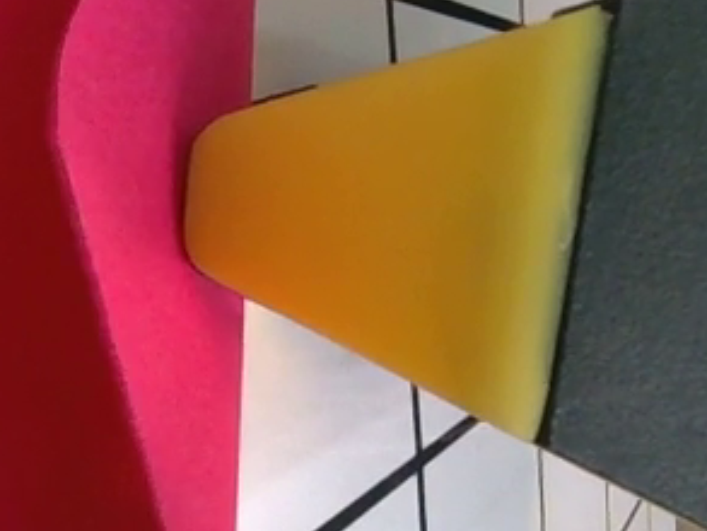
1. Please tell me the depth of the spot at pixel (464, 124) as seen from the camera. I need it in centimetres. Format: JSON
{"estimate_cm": 8.3}
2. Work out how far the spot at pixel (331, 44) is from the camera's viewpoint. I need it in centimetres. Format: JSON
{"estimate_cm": 18.1}
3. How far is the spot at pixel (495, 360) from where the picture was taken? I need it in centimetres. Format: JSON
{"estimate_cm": 8.1}
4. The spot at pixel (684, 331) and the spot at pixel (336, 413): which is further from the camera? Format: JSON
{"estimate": "spot at pixel (336, 413)"}
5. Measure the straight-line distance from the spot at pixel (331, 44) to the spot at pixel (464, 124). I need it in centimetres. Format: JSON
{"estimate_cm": 10.3}
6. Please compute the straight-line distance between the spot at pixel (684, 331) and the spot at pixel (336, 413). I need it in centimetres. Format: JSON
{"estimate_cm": 10.1}
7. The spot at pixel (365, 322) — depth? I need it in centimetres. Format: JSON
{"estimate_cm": 8.6}
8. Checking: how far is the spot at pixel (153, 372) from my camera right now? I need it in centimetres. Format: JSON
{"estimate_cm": 8.6}
